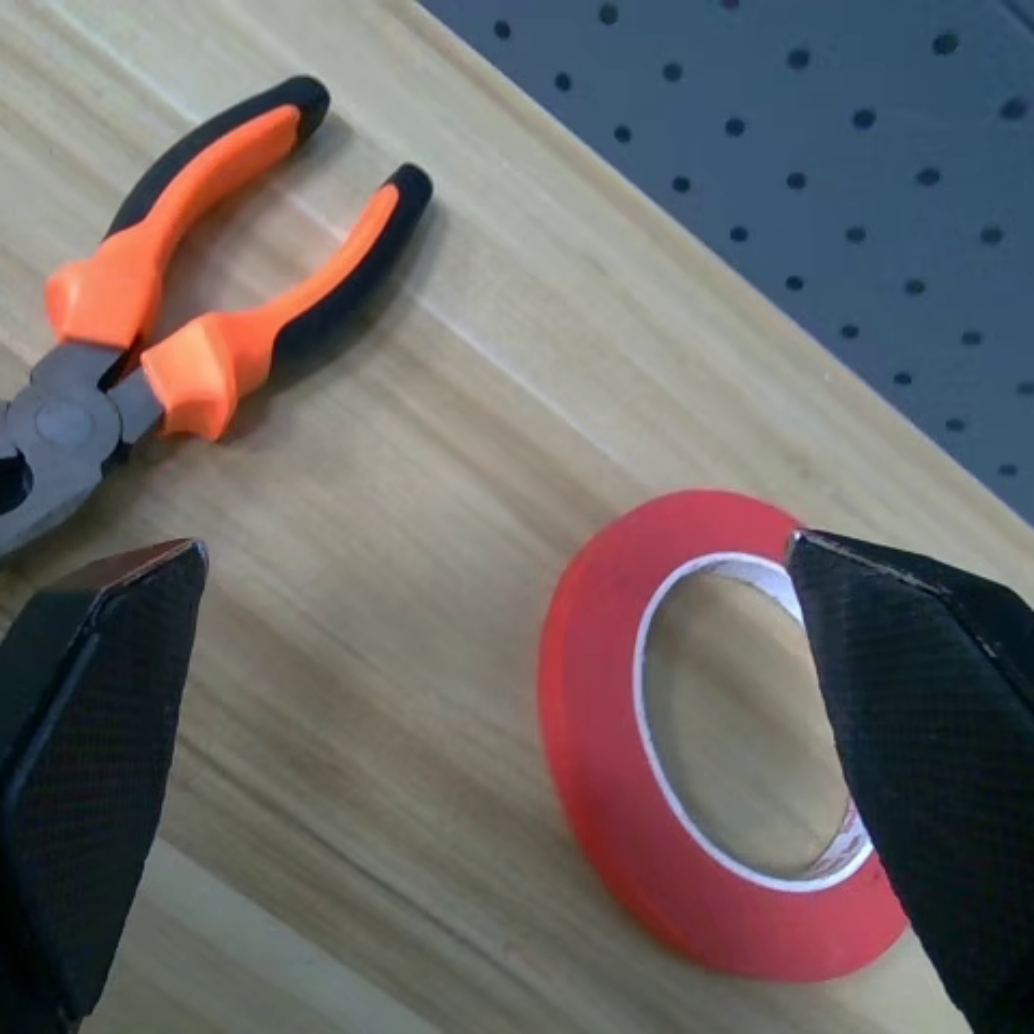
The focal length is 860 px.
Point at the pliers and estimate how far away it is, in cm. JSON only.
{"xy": [33, 457], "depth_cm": 14.9}
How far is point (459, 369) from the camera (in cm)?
22.1
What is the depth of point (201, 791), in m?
0.155
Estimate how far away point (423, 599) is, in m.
0.191
